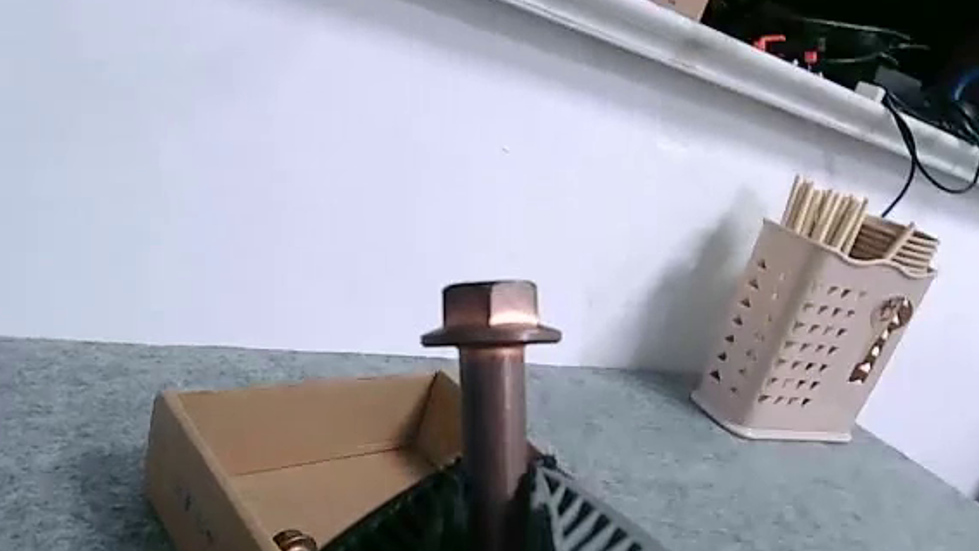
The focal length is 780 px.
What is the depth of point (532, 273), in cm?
59.7
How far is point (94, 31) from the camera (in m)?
0.384
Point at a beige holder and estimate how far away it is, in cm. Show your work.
Pixel: (817, 318)
Endpoints: (769, 437), (845, 257)
Span in the image = sqrt((845 - 769)**2 + (437 - 257)**2) = 195 px
Actual span ~ 15.6 cm
Distance from the camera = focal length * actual span / span in the image = 780 * 15.6 / 195 = 62.4 cm
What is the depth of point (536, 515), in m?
0.113
